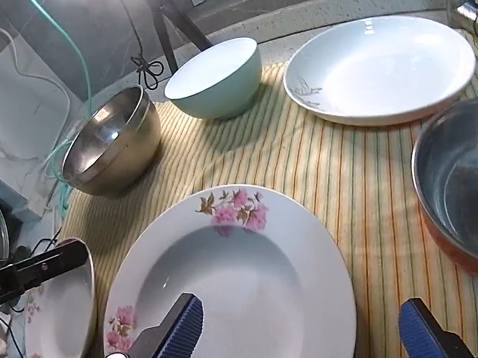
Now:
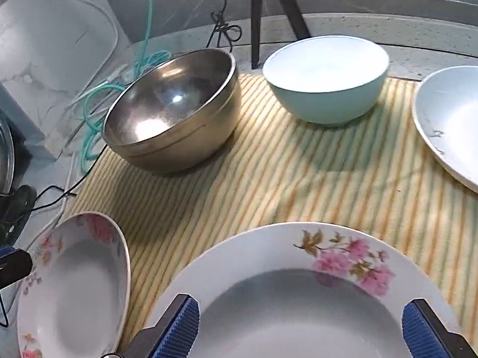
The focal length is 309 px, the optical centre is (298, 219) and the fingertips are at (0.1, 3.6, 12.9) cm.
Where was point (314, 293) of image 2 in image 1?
[217, 245]
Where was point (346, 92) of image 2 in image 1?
[222, 83]
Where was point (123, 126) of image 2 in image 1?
[78, 169]
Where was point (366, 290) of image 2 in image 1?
[251, 229]
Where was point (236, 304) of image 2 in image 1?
[162, 273]
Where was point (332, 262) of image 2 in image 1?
[223, 215]
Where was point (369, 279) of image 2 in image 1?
[251, 219]
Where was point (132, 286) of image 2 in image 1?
[99, 286]
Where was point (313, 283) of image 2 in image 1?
[215, 237]
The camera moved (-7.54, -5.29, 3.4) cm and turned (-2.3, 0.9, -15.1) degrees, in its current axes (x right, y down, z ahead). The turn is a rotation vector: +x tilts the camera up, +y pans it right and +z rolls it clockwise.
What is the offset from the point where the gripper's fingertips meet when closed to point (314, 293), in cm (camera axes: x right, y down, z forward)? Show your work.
Same point in image 1: (217, 245)
Lens distortion: small
Corrected for the turn = (217, 245) rotated by (2.3, -0.9, 15.1) degrees = (210, 210)
Shift in x = 210 − 314 = -104 px
Pixels from centre = 210 − 298 = -88 px
Depth = (focal length × move right − pixels from centre × move ahead) ÷ shift = (309 × (-7.54) − (-88) × 3.4) ÷ (-104) = (-2329.86 − (-299.2)) ÷ (-104) = -2030.66 ÷ (-104) = 19.5 cm
Right of the camera = (x − centre x) × depth ÷ focal length = (314 − 298) × 19.5 ÷ 309 = 1.0 cm
Down from the camera = (y − centre y) × depth ÷ focal length = (293 − 219) × 19.5 ÷ 309 = 4.7 cm
Offset = (right, down, depth) − fingertips = (1.0, 4.7, 19.5) − (0.1, 3.6, 12.9) = (0.9, 1.1, 6.6) cm
Between the fingers? no
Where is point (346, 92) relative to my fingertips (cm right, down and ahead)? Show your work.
Same point in image 1: (222, 83)
Lens distortion: too large to triangulate
Depth ≈ 21.4 cm
Right of the camera ≈ 3.6 cm
Down from the camera ≈ -9.4 cm
Offset = (right, down, depth) − fingertips = (3.6, -9.4, 21.4) − (0.1, 3.6, 12.9) = (3.5, -13.0, 8.5) cm
Between the fingers? no
